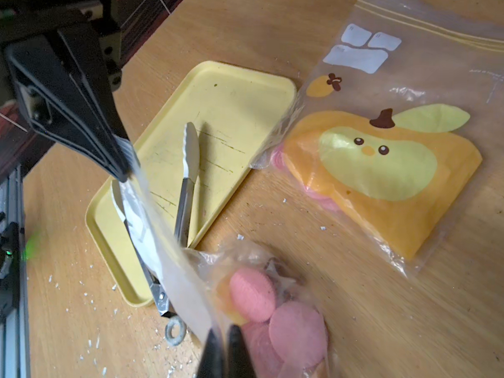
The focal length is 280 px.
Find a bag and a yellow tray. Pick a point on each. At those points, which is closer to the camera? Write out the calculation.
Bag: at (428, 89), depth ≈ 24.6 cm
Yellow tray: at (233, 101), depth ≈ 38.7 cm
Depths: 24.6 < 38.7
Closer to the camera: bag
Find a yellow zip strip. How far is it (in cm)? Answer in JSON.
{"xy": [461, 41], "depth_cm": 25.3}
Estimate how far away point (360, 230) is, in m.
0.228
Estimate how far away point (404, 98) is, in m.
0.247
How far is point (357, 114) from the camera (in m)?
0.246
